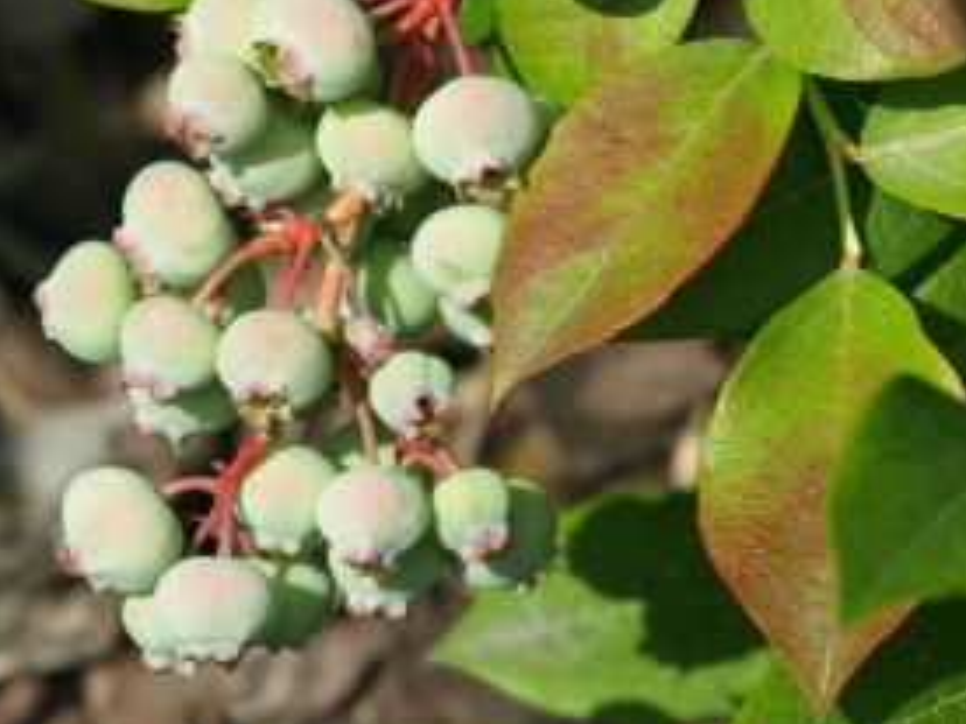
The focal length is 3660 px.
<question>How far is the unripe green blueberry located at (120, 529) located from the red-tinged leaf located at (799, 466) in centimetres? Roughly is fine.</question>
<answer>6</answer>
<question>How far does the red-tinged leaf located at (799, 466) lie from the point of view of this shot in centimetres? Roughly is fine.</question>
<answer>32</answer>
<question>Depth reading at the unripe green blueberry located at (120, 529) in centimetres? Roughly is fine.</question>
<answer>33</answer>
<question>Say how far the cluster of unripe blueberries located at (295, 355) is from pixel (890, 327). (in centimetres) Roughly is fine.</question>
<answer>5</answer>
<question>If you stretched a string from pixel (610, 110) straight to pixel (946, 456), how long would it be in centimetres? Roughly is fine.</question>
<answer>6</answer>
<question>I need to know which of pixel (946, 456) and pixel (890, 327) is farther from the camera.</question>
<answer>pixel (890, 327)</answer>
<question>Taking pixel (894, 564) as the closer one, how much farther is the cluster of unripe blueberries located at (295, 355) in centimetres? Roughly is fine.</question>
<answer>5</answer>
